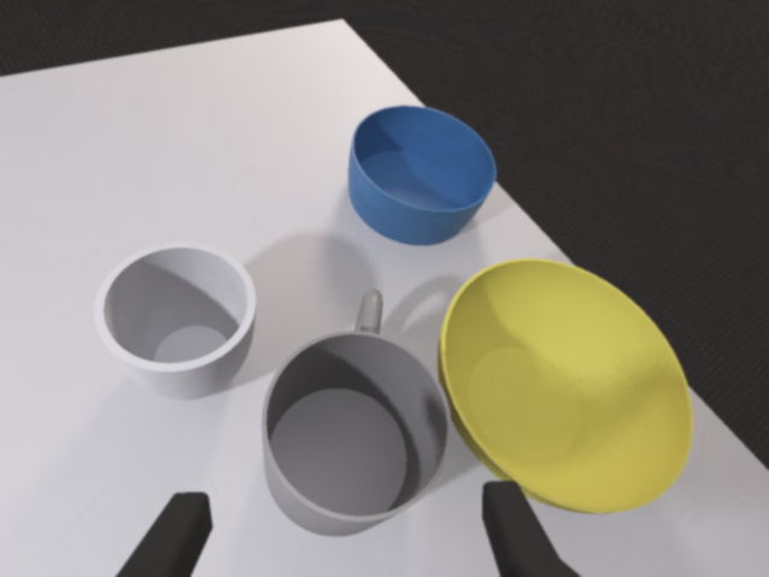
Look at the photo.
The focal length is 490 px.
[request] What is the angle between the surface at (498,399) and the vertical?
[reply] 90°
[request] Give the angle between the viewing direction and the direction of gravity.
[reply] 35°
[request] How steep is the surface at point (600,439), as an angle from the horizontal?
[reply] 45°
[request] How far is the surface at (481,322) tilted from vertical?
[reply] 41°
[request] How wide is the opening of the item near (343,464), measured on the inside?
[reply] 3.1 inches
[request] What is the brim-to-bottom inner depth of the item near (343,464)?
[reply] 2.6 inches
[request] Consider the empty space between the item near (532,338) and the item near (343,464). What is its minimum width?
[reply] 0.3 inches
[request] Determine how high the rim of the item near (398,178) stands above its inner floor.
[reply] 1.6 inches
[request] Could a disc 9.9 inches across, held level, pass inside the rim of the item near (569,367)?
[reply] no
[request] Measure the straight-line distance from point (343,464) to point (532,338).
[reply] 5.8 inches
